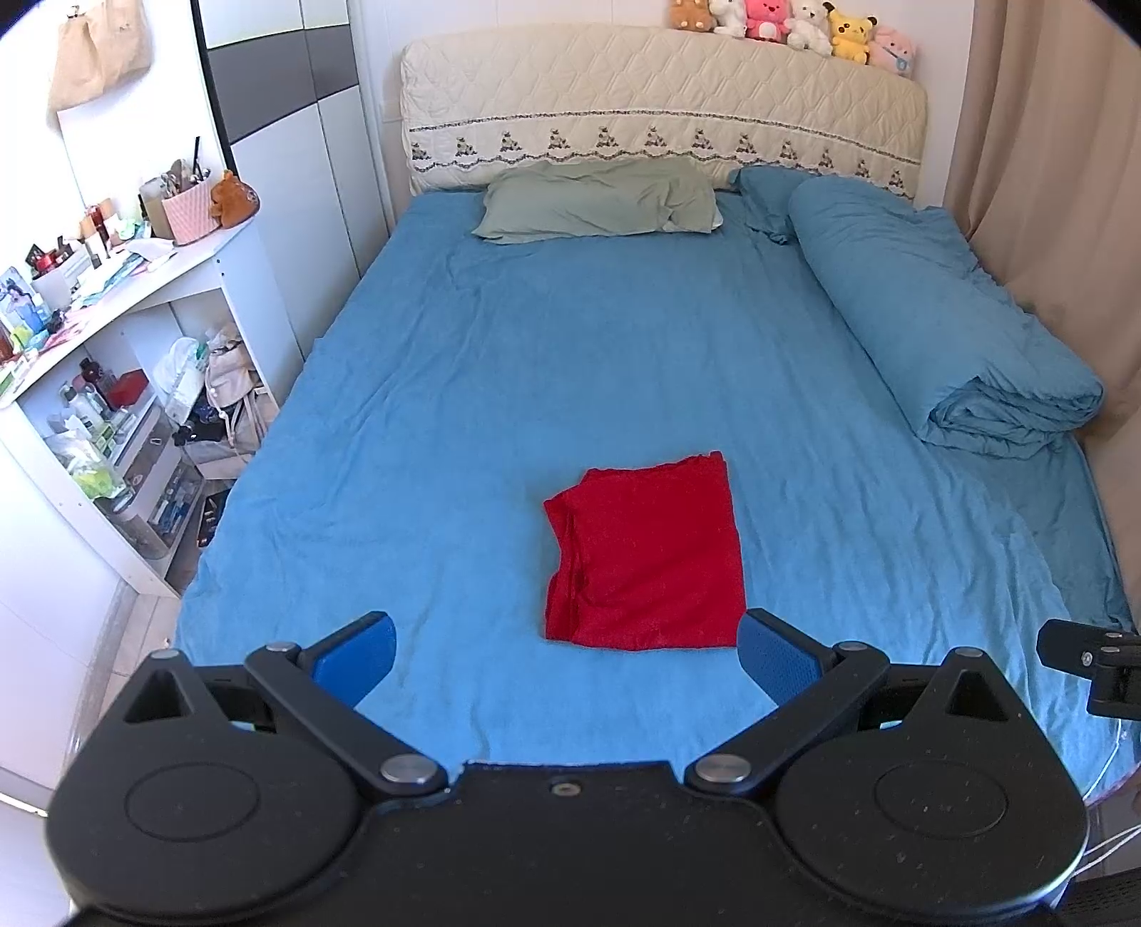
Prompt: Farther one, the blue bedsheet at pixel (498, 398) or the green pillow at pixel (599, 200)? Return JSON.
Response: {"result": "green pillow"}

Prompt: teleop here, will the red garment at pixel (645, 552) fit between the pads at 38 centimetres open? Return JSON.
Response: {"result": true}

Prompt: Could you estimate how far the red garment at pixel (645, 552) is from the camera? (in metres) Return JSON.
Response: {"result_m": 0.665}

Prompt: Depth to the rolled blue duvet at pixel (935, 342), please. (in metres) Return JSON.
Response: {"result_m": 0.771}

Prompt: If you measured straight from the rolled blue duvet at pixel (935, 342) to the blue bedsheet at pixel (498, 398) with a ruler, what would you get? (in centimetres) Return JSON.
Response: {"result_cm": 79.8}

